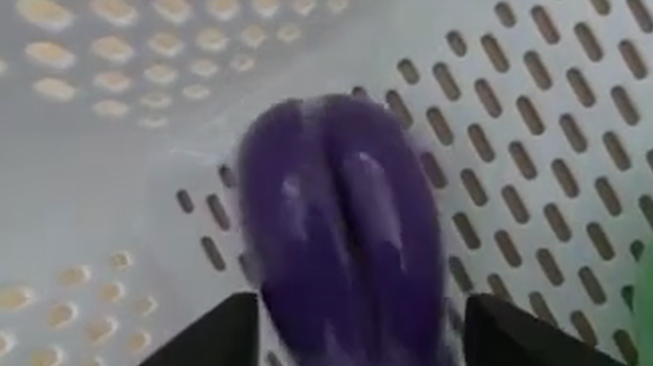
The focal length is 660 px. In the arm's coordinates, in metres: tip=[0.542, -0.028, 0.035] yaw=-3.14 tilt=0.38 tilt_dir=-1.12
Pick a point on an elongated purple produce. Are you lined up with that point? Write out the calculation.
Elongated purple produce: pixel (344, 271)
Where the gripper would land: (369, 328)
Error right in the picture ≈ -0.003 m
Error up in the picture ≈ 0.010 m
Picture right, in the arm's axes = (cos(yaw), sin(yaw)) = (cos(-3.14), sin(-3.14)) = (-1.000, -0.002)
Picture up, in the arm's axes = (-sin(yaw), cos(yaw)) = (0.002, -1.000)
Move = error right · picture right + error up · picture up = -0.003 · (-1.000, -0.002) + 0.010 · (0.002, -1.000) = (0.003, -0.010) m
Target = tip + move = (0.542, -0.028) + (0.003, -0.010) = (0.545, -0.038) m
Length of the move = √(0.003² + (-0.010)²) = 0.010 m
Lined up (within 0.02 m)? 0.010 < 0.02, so yes
